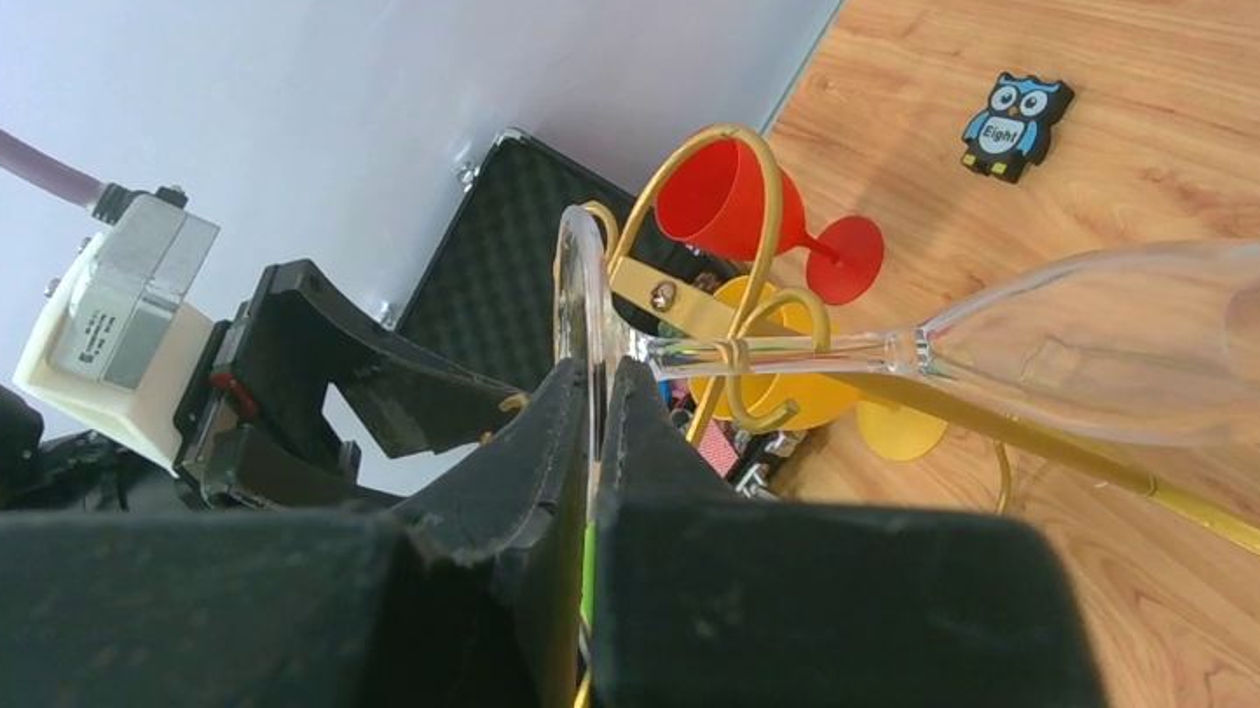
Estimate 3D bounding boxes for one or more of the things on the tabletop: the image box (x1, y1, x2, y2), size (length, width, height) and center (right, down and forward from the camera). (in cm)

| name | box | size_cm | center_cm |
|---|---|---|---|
| owl toy | [962, 73, 1075, 183] | [6.9, 5.0, 2.0] | [26.2, -15.0, 49.6] |

